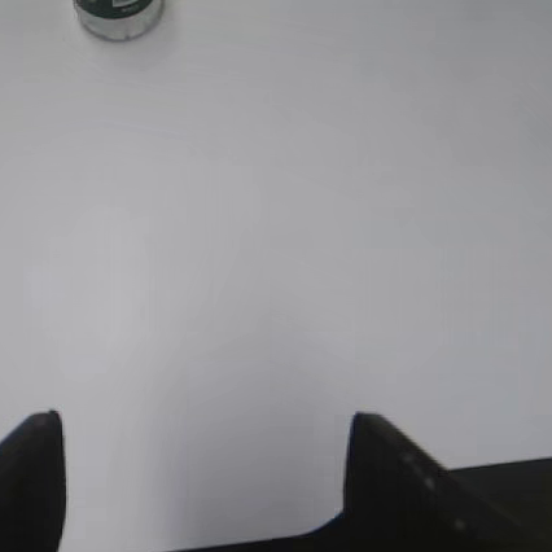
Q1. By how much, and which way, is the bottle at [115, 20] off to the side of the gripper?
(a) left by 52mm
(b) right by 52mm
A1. (a)

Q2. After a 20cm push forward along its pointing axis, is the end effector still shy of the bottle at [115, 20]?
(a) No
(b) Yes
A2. (b)

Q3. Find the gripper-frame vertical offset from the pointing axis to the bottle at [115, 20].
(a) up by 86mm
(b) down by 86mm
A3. (a)

